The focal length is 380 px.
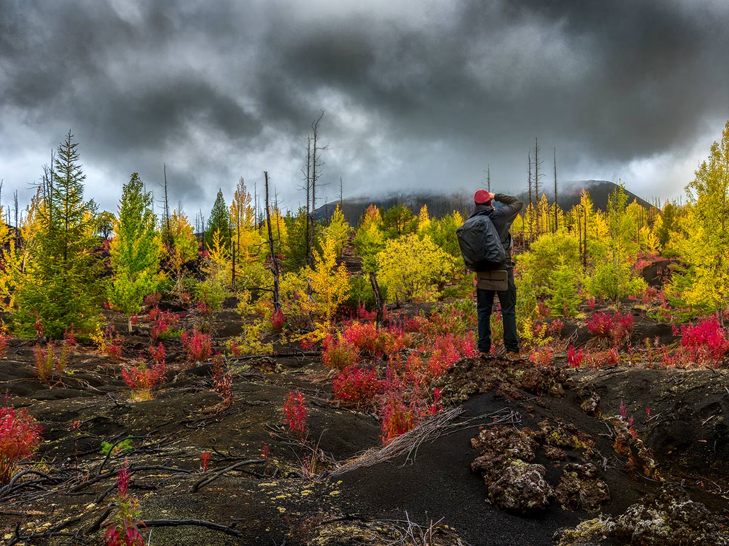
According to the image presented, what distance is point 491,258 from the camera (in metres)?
4.73

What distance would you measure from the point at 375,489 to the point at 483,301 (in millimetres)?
3179

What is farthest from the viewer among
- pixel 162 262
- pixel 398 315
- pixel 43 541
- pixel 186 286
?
pixel 162 262

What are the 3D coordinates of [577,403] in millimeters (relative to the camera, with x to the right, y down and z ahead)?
(2154, 1318, 3875)

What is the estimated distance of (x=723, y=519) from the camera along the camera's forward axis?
2162 millimetres

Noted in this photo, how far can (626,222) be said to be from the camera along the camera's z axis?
2988cm

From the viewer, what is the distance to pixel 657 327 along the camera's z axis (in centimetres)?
1008

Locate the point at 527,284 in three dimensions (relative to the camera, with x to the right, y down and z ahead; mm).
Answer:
(5819, 423, 13664)

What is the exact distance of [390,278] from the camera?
1948cm

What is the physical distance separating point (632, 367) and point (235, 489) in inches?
218

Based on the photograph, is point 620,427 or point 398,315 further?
point 398,315

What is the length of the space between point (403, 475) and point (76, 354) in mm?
10220

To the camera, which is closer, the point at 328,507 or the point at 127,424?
the point at 328,507

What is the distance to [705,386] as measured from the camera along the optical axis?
3.87m

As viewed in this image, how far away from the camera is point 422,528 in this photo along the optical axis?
2113 millimetres

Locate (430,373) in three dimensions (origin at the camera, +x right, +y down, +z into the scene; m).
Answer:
(1.02, 1.55, 5.91)

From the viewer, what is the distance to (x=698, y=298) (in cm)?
1067

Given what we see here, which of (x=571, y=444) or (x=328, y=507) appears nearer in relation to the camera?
(x=328, y=507)

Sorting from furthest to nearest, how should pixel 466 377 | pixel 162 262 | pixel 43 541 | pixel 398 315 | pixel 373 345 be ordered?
pixel 162 262, pixel 398 315, pixel 373 345, pixel 466 377, pixel 43 541

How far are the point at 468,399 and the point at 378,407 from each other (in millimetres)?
2036

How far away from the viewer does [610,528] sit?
213 cm

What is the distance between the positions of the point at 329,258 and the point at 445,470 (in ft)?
27.7

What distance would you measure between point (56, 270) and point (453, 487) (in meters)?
12.0
